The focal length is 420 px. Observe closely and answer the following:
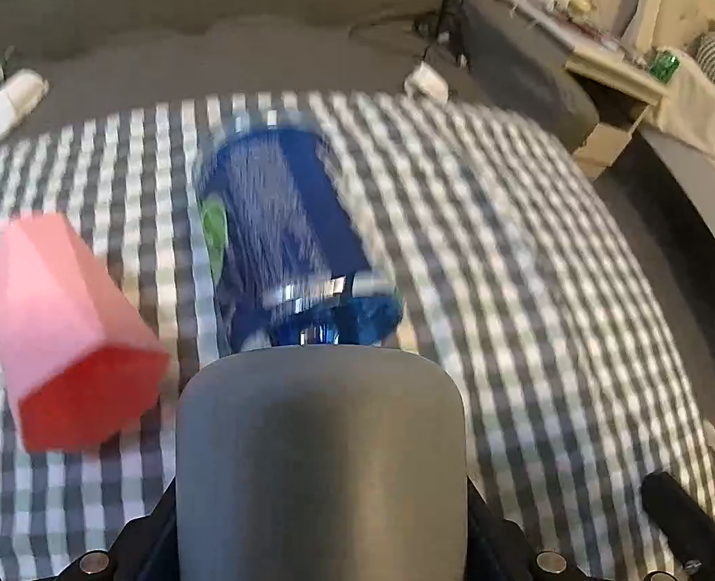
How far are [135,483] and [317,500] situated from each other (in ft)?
0.387

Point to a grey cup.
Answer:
(319, 559)

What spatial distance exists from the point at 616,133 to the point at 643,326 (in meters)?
1.196

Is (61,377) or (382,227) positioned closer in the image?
(61,377)

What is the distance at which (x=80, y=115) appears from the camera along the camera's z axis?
1.834 feet

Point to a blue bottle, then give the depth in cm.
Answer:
(288, 231), 14.3 cm

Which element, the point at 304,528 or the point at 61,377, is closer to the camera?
the point at 304,528

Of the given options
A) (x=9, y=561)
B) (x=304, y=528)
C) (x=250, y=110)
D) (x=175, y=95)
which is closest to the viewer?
(x=304, y=528)

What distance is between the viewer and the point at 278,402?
76 mm

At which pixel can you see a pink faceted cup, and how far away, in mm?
(63, 328), 112 mm

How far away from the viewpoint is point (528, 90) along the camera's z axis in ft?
2.357

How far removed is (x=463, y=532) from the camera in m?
0.079

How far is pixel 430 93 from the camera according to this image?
70.0cm

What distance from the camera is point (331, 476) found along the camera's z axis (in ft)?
0.229

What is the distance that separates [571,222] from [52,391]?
329 millimetres

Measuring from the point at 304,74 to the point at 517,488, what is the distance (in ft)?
2.416

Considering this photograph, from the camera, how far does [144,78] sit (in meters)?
0.634

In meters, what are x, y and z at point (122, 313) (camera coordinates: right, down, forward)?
(-0.085, 0.005, 0.136)

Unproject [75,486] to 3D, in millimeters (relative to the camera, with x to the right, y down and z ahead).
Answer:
(-118, 77, 133)

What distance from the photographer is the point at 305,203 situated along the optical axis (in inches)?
5.90
